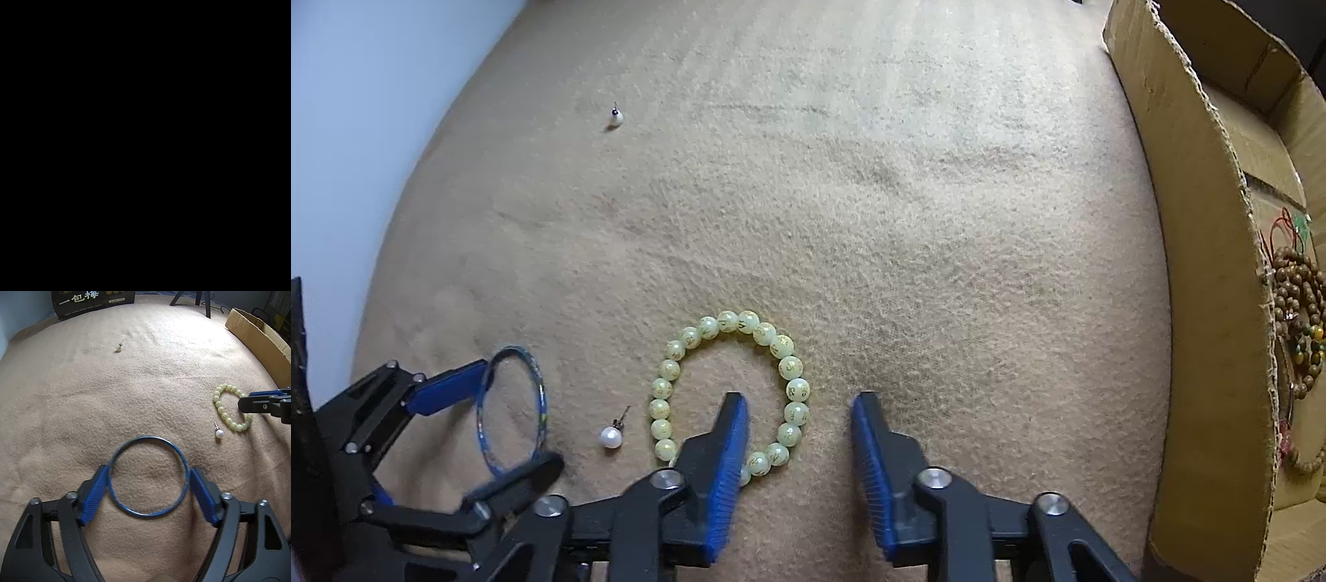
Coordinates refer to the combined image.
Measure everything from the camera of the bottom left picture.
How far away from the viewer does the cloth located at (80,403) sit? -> About 13.3 cm
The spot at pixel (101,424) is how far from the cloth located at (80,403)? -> About 3.7 cm
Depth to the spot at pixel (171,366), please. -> About 15.2 cm
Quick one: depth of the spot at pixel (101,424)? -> About 12.5 cm
